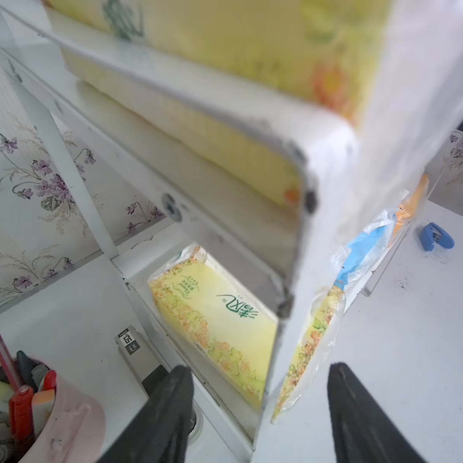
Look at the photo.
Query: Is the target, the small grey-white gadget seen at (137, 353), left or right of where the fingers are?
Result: Left, as far as I can tell.
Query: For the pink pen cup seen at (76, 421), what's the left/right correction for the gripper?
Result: 166 mm to the left, more or less.
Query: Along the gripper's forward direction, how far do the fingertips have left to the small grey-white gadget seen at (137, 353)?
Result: It's 155 mm.
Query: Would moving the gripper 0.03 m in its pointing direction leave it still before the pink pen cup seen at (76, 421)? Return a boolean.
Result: True
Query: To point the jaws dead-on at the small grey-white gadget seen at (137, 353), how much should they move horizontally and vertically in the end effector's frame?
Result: Move the gripper 151 mm to the left and 180 mm down.
